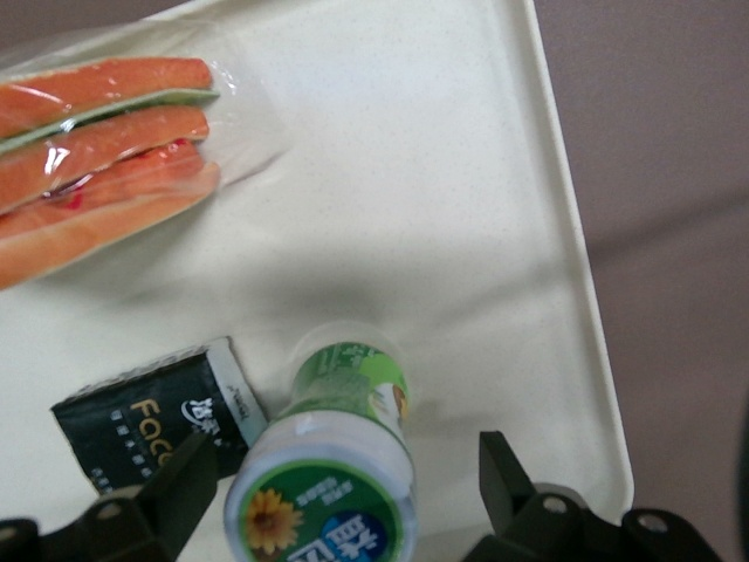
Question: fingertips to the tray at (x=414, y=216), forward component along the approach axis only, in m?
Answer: I'd say 0.042 m.

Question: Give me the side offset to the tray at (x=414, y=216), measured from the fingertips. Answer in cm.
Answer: Best guess: 2.4 cm to the right.

